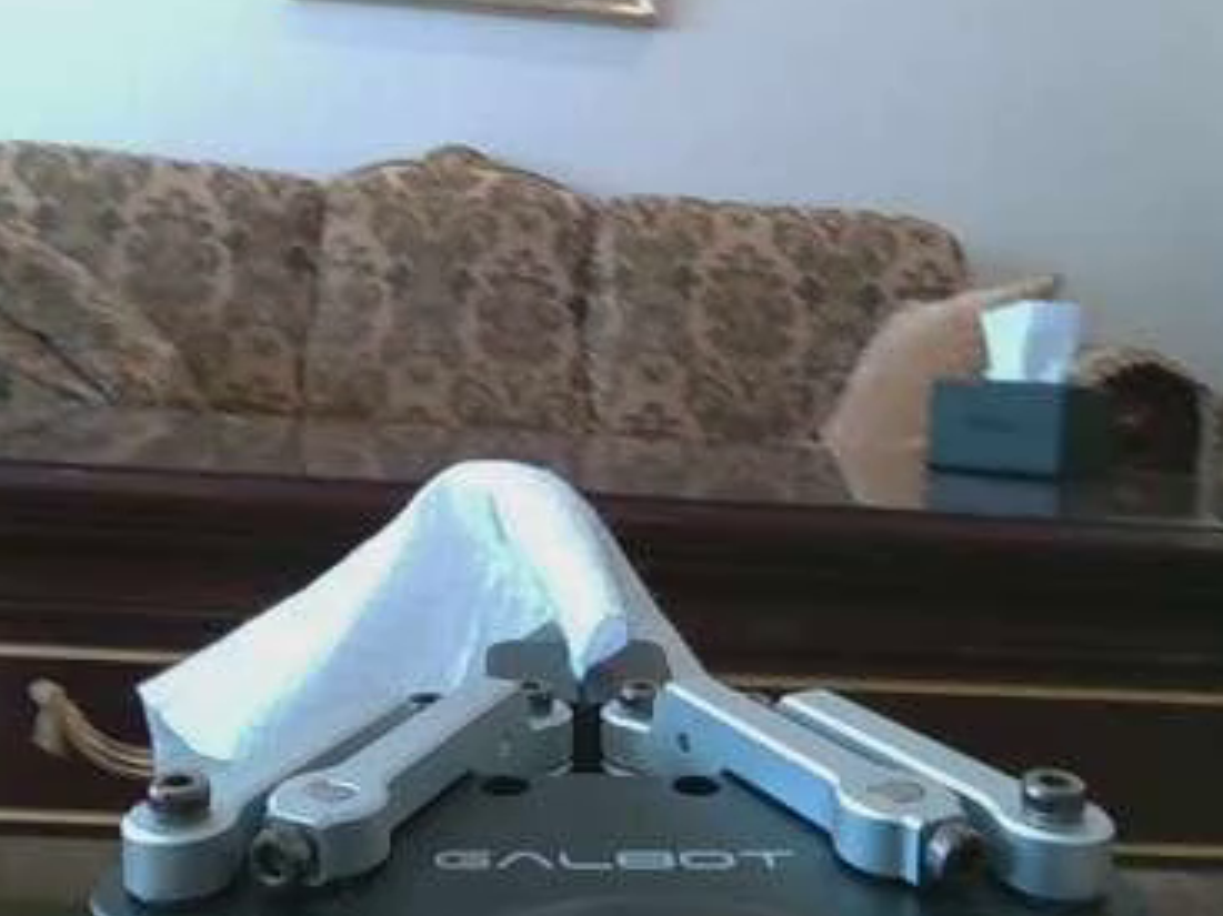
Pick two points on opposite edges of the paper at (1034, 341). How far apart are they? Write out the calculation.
Physical span ≈ 7.7 cm
Edges: (988, 341), (1078, 341)
Apparent span = 1078 − 988 = 90 px
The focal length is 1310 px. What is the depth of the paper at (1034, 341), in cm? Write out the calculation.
Depth = focal length × physical span ÷ apparent span = 1310 × 7.7 ÷ 90 = 112.1 cm
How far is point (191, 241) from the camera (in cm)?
242.5
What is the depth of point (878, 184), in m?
2.85
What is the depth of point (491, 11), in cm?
279.5
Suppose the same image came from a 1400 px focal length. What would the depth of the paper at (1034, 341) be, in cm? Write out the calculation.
Depth = focal length × physical span ÷ apparent span = 1400 × 7.7 ÷ 90 = 119.8 cm
